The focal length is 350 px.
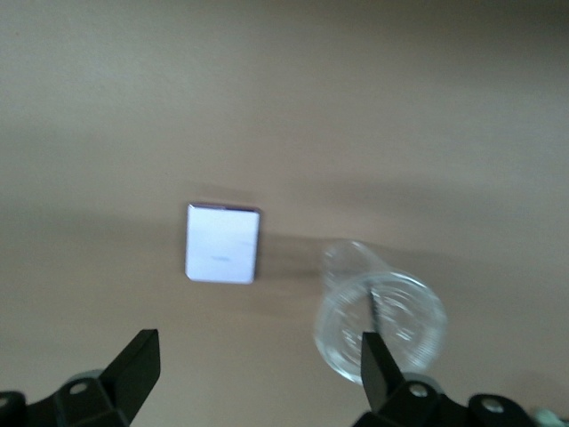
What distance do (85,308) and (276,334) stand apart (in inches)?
9.20

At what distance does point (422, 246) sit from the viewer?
40.8 centimetres

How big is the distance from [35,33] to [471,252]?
0.531 meters

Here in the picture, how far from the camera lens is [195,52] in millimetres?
350

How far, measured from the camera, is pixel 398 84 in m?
0.364

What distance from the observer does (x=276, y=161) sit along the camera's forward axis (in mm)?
380

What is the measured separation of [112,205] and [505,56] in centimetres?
45.6

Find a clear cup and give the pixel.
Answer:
(380, 322)

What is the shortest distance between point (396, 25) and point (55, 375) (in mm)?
577

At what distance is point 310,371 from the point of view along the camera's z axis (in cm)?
44.5

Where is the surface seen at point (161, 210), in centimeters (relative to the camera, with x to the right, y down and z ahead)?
(-14.2, -0.5, 38.9)

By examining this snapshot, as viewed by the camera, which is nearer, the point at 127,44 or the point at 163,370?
the point at 127,44

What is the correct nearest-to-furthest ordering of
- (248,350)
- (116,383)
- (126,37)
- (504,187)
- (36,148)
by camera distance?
(116,383) < (126,37) < (36,148) < (504,187) < (248,350)

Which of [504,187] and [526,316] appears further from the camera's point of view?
[526,316]

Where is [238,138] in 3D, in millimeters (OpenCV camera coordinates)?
(-52, -83, 372)

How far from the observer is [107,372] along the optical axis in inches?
4.54

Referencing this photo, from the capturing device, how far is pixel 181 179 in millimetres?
381

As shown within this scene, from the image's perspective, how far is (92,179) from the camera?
37.8 centimetres
